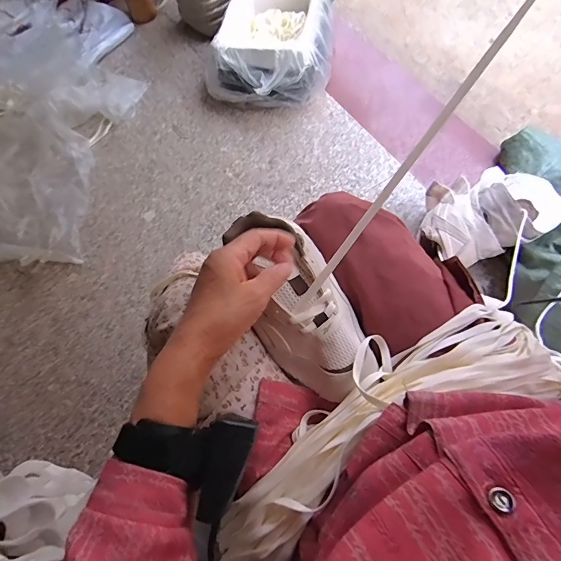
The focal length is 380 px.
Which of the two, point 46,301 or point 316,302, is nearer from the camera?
point 316,302

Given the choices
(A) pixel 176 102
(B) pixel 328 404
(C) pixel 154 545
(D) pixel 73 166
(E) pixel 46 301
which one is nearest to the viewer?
(C) pixel 154 545

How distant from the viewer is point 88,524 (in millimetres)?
226

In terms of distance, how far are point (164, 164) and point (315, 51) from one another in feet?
1.654

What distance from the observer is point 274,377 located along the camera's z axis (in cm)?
40.2

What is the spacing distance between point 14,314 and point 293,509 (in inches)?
35.91

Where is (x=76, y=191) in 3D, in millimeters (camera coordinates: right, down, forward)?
(-558, -242, 1026)

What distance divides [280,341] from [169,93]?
3.523 feet

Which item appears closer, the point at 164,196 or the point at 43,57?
the point at 164,196

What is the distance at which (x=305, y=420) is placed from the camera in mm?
385

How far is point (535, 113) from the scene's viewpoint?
1099mm

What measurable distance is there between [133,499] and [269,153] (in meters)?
0.952

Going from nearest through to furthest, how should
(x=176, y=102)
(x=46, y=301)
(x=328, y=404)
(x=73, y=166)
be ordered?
(x=328, y=404)
(x=46, y=301)
(x=73, y=166)
(x=176, y=102)

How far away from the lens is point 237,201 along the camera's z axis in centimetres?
101.0

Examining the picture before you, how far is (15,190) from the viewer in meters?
1.063

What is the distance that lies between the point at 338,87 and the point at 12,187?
983 mm

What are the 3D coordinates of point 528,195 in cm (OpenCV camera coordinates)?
(54.8, -18.9, 86.1)

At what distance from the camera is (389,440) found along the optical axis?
318 mm

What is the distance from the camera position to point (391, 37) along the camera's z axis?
1238mm

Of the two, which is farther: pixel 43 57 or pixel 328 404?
pixel 43 57

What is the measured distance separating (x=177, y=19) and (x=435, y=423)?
156.6cm

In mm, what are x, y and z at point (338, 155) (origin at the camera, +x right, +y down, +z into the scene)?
(154, -332, 1016)

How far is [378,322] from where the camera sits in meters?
0.411
